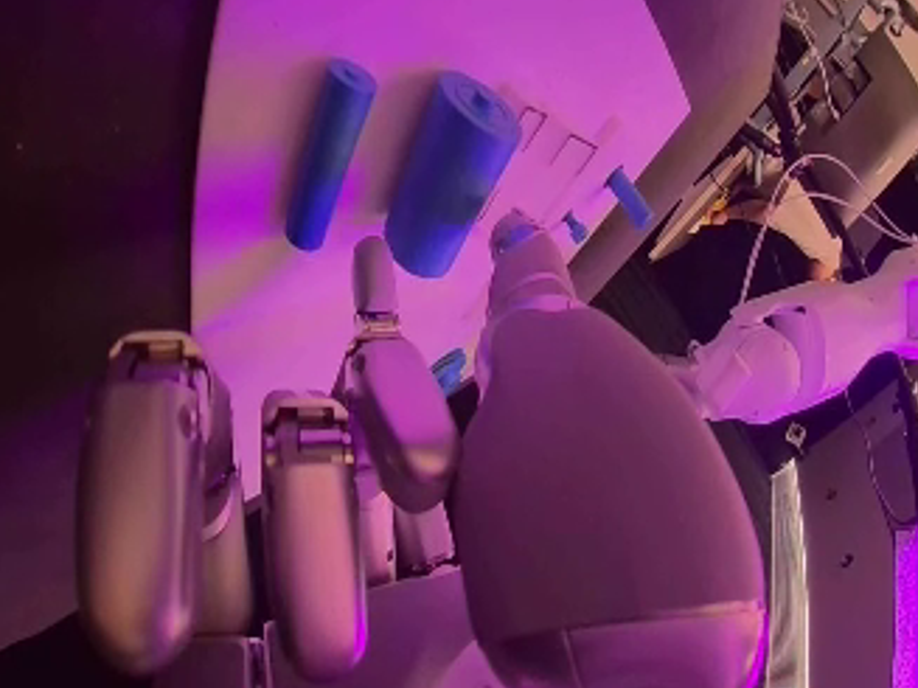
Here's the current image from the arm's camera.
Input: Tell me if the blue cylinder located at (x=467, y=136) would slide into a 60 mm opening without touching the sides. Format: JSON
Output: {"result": true}
